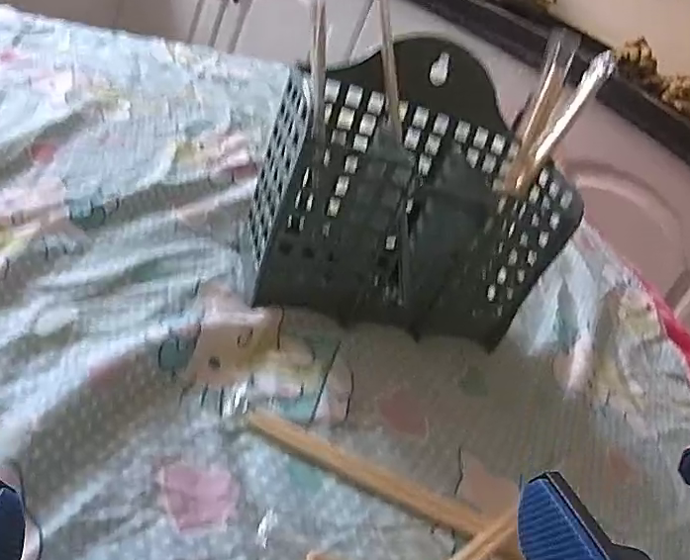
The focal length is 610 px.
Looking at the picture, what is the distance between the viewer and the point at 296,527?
0.230 metres

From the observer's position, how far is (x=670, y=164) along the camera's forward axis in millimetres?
763

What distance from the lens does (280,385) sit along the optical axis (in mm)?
291

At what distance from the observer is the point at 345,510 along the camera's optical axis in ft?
0.808

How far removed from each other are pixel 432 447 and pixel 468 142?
195 mm

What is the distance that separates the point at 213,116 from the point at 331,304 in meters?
0.265

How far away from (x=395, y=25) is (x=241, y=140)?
62.7 centimetres

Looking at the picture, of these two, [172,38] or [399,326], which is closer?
[399,326]

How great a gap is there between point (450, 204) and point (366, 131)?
0.252ft

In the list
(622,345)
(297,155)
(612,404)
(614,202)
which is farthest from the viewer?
(614,202)

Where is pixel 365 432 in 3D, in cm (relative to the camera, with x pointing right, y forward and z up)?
(1.1, 28.9, -7.3)

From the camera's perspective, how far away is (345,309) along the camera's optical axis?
355 millimetres

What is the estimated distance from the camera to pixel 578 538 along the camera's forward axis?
9.2cm

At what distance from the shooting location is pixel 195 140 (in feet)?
1.567

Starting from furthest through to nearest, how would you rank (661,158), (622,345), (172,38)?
(172,38), (661,158), (622,345)

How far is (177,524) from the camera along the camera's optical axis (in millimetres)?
209

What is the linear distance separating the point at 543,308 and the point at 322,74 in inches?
11.63

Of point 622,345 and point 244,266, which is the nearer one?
point 244,266

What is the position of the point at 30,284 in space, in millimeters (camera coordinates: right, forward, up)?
(-157, 277, 0)

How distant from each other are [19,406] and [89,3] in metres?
1.568

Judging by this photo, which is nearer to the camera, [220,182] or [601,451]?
[601,451]

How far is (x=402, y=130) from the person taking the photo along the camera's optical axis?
0.347m

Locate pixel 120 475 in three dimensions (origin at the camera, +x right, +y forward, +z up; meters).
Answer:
(-0.086, 0.215, -0.075)
